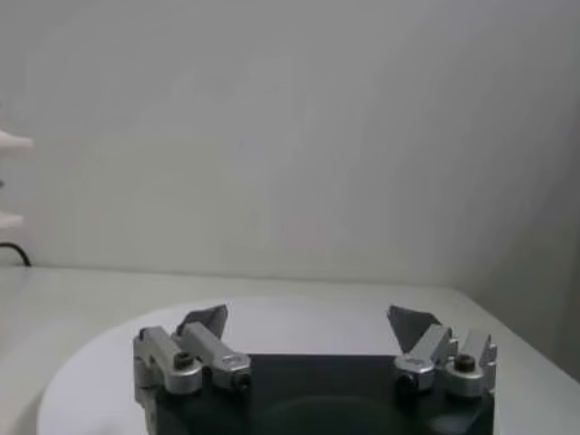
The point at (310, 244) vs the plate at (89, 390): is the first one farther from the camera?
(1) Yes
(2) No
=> 1
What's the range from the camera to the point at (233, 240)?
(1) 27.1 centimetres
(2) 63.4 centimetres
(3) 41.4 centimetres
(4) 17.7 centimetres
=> 2
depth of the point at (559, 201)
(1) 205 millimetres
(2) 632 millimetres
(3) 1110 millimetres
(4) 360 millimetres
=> 2
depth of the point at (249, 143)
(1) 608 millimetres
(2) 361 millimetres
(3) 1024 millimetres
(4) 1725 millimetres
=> 1
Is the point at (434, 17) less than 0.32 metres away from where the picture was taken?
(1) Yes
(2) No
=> 2
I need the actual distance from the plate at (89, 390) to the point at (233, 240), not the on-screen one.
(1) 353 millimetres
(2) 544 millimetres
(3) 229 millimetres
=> 1
